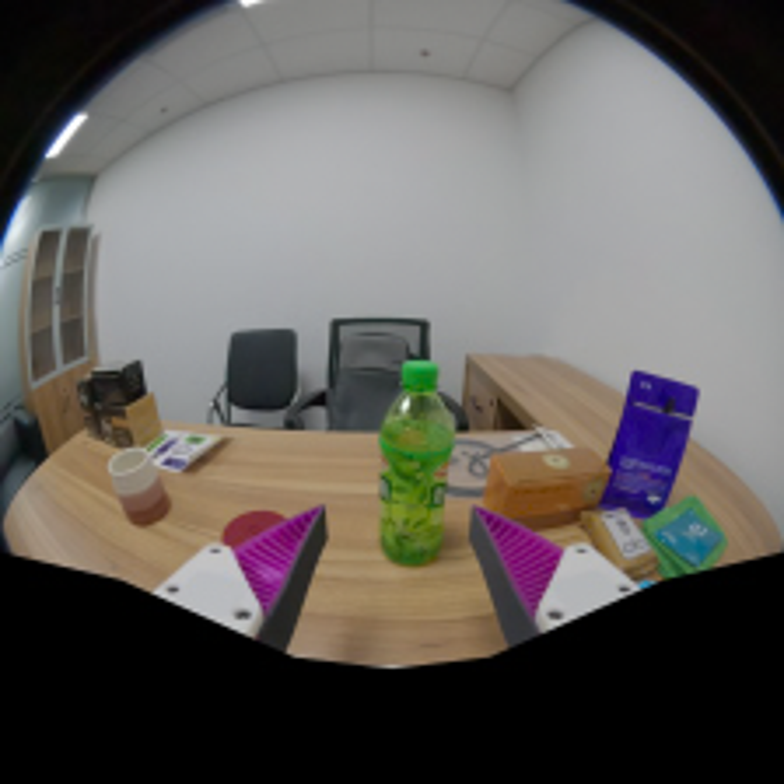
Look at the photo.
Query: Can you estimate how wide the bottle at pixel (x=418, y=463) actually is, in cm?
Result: 5.0 cm
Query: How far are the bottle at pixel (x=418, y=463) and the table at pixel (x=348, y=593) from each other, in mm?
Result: 168 mm
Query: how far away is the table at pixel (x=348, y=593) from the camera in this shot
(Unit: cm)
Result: 26.6 cm
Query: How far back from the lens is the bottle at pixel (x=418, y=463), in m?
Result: 0.243 m
